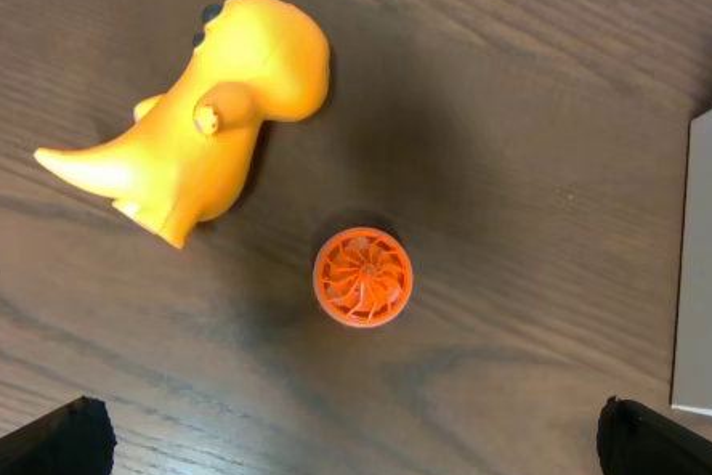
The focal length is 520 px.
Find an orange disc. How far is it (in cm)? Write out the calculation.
Location: (363, 265)
Edges: (313, 277), (412, 277)
Span in pixels = 412 - 313 = 99 px
Real span ~ 5.1 cm
Distance from the camera = focal length * real span / span in pixels = 520 * 5.1 / 99 = 26.8 cm
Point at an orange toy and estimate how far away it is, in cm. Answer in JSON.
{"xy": [170, 169], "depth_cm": 23.0}
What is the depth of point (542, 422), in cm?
28.9
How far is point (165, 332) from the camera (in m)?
0.27
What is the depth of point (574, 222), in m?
0.32
